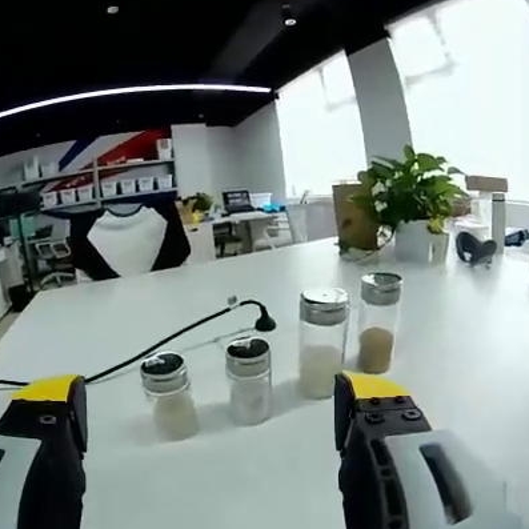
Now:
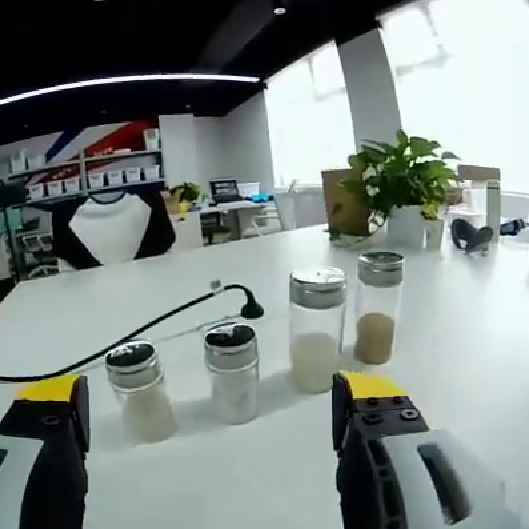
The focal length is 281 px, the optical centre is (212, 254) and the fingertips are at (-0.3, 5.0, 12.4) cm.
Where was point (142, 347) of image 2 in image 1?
[172, 357]
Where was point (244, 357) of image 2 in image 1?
[260, 367]
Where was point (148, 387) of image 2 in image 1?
[177, 392]
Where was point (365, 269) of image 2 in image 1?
[367, 290]
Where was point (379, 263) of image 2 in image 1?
[379, 284]
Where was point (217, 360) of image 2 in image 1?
[237, 369]
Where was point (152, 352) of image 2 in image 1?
[181, 362]
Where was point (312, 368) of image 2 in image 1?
[318, 376]
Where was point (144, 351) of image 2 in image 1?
[174, 361]
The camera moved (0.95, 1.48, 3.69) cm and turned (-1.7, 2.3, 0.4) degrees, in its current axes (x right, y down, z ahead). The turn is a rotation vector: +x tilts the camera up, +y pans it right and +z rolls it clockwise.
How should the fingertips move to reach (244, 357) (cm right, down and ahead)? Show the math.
Same point in image 1: (260, 367)
Lens distortion: small
With the camera's turn undone = (260, 367) rotated by (1.7, -2.3, -0.4) degrees = (249, 356)
Disparity in x = 249 − 244 = 5 px, too small to triangulate
Depth ≈ 21.0 cm
Right of the camera ≈ 2.5 cm
Down from the camera ≈ 8.2 cm
Offset = (right, down, depth) − fingertips = (2.5, 8.2, 21.0) − (-0.3, 5.0, 12.4) = (2.8, 3.2, 8.6) cm
Would the fingertips close on that exact spot? no
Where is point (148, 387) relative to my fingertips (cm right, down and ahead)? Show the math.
Same point in image 1: (177, 392)
Lens distortion: too large to triangulate
Depth ≈ 19.7 cm
Right of the camera ≈ -5.0 cm
Down from the camera ≈ 10.3 cm
Offset = (right, down, depth) − fingertips = (-5.0, 10.3, 19.7) − (-0.3, 5.0, 12.4) = (-4.7, 5.3, 7.3) cm
Would the fingertips close on that exact spot? no
